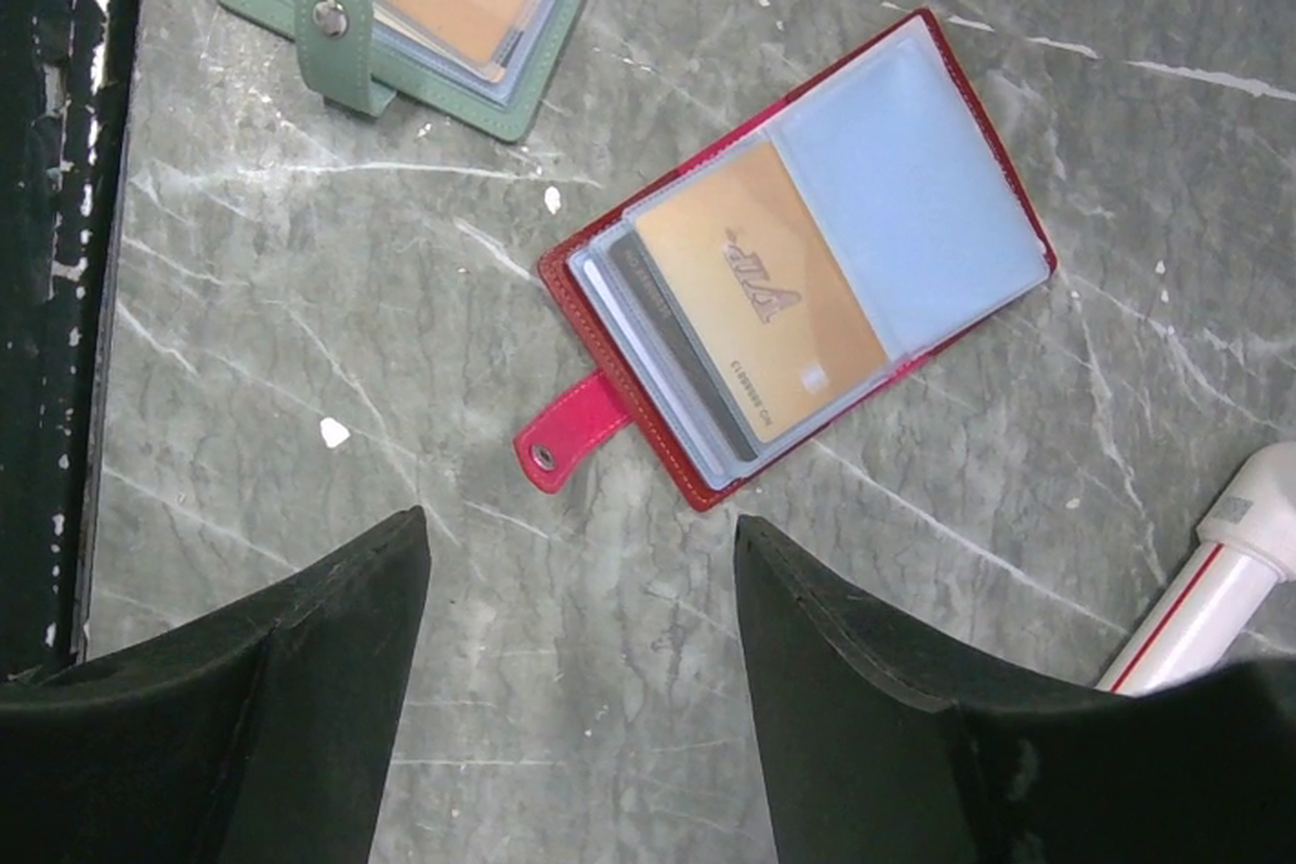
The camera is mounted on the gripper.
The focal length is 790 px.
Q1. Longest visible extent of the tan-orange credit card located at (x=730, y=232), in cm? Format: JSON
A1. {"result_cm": 8.6}

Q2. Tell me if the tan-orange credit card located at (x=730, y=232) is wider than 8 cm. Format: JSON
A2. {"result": false}

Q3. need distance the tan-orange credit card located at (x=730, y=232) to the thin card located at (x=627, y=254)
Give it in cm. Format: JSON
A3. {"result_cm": 3.5}

